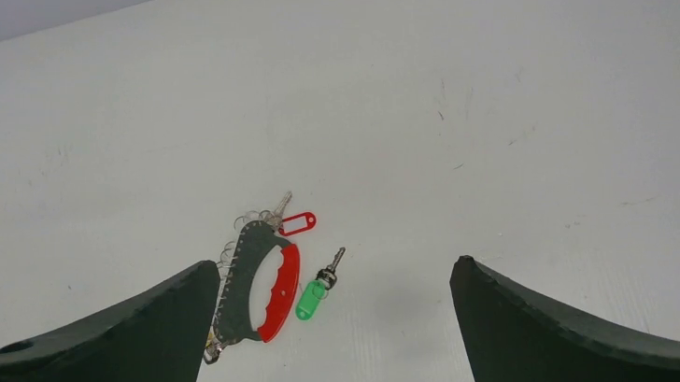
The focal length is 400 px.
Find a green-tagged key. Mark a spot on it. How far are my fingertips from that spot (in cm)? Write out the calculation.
Where the fingertips would meet: at (333, 265), depth: about 14.9 cm
Green-tagged key: at (315, 293), depth: about 46.7 cm
Ahead = object depth - fingertip depth = 46.7 - 14.9 = 31.8 cm
Right of the fingertips: about -2.4 cm
Down from the fingertips: about 7.1 cm
Total distance = sqrt(ahead^2 + right^2 + down^2) = sqrt(31.8^2 + (-2.4)^2 + 7.1^2) = 32.7 cm
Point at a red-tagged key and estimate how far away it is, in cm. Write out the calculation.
Location: (302, 222)
Edge pixels: (278, 230), (314, 218)
Size in the image = sqrt((314 - 278)^2 + (230 - 218)^2) = 38 px
Actual size: about 4.8 cm
Depth = focal length * actual size / size in the image = 400 * 4.8 / 38 = 50.5 cm
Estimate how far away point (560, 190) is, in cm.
44.4
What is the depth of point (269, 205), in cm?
50.9
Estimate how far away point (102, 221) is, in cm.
55.3
